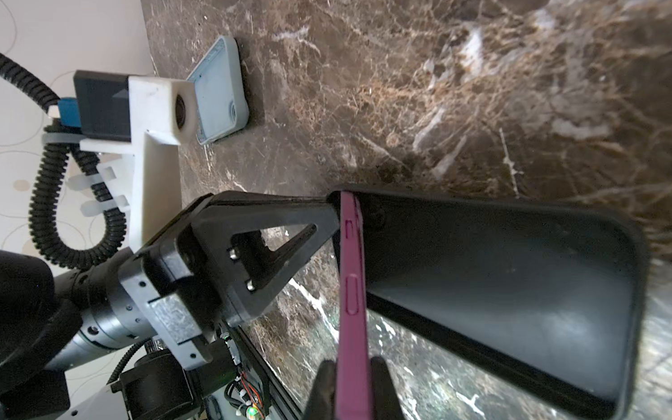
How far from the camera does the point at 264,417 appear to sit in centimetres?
43.2

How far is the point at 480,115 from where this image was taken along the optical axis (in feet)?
0.38

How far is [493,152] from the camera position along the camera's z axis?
0.12m

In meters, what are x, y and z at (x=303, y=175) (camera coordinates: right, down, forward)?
(-0.024, -0.025, 0.231)

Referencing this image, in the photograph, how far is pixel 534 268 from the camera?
111 millimetres

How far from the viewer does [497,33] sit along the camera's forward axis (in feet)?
0.34

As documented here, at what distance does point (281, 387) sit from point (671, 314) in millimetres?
384

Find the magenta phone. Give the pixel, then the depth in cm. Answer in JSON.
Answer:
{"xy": [349, 291], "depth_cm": 10.3}

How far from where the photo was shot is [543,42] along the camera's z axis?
9.5 cm

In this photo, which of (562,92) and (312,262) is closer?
(562,92)

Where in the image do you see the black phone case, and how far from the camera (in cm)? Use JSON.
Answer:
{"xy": [507, 291], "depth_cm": 12.1}

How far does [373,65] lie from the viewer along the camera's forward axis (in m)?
0.15

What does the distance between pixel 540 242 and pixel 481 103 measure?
0.177ft

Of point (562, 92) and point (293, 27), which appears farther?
point (293, 27)

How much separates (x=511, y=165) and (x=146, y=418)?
0.47 meters

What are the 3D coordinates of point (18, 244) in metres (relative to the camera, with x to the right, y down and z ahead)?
(-0.530, 0.052, 0.541)

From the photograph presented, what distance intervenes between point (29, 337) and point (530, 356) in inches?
9.08

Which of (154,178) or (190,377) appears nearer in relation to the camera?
(154,178)

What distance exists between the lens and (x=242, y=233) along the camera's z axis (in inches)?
7.51
